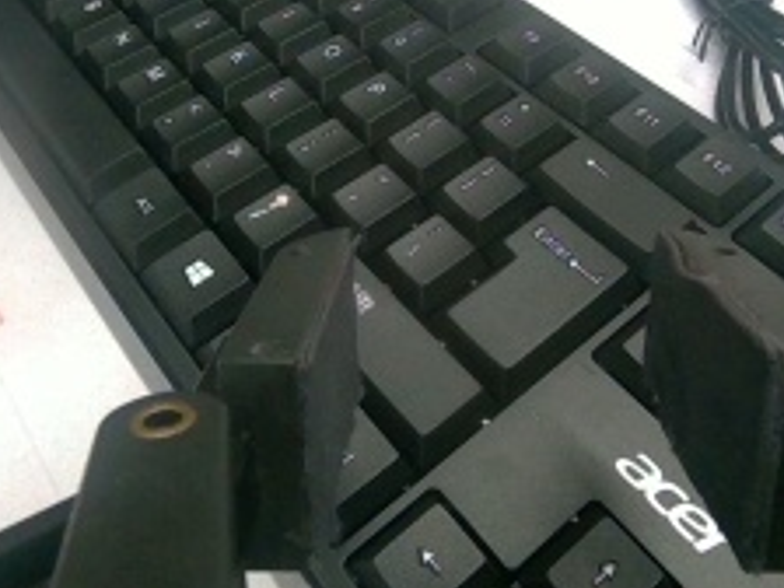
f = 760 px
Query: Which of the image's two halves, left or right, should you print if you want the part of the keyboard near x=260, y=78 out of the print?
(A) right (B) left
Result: (A)
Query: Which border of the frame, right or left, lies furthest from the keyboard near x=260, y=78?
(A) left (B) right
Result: (B)
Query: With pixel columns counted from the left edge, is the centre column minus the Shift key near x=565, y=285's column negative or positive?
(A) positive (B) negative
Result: (B)
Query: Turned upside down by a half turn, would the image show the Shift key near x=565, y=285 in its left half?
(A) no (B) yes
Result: (B)
